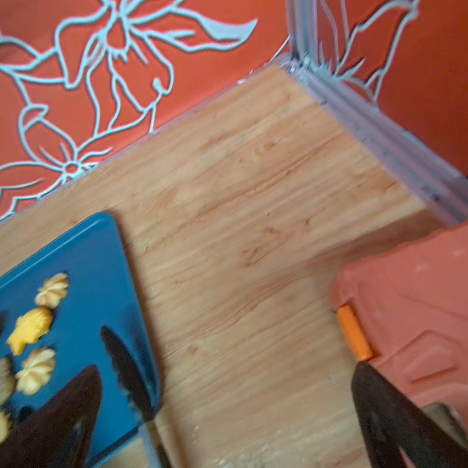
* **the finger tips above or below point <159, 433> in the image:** above
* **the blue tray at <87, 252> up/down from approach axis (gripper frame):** down 103 millimetres
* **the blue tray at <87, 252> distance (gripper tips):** 333 millimetres
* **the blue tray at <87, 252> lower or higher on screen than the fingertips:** higher
